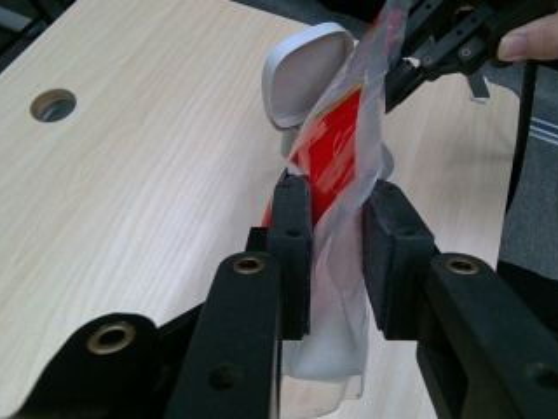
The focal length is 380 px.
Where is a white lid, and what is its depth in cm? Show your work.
Location: (306, 58)
Edges: (267, 116), (330, 23)
Size in pixels = √((330 - 267)² + (116 - 23)²) = 112 px
True size ≈ 7.6 cm
Distance = focal length × true size / size in pixels = 380 × 7.6 / 112 = 25.8 cm
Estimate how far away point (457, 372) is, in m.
0.072
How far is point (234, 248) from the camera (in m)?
0.369
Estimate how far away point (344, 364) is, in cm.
10.9
